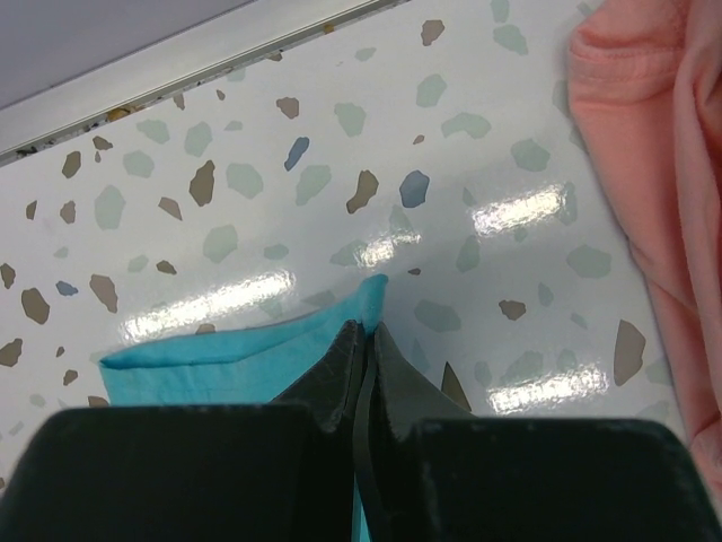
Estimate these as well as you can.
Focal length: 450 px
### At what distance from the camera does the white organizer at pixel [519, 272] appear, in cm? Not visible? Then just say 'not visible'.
not visible

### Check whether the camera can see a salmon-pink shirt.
Yep

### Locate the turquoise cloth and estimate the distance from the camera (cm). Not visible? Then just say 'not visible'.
[214, 373], 21.0 cm

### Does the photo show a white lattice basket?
Nope

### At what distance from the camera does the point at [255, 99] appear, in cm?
19.4

